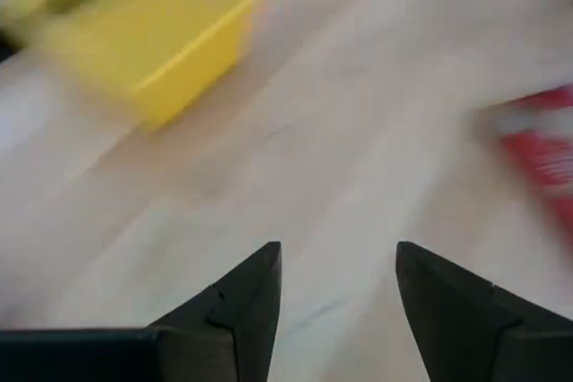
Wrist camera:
(1) If the gripper needs to reach the red popcorn packet at x=564, y=146, does it go left or right from the camera's viewpoint?
Solution: Right
(2) If the goal is to get the red popcorn packet at x=564, y=146 farther from the photo's vertical midline, should I tap its right or left side?
Solution: Left
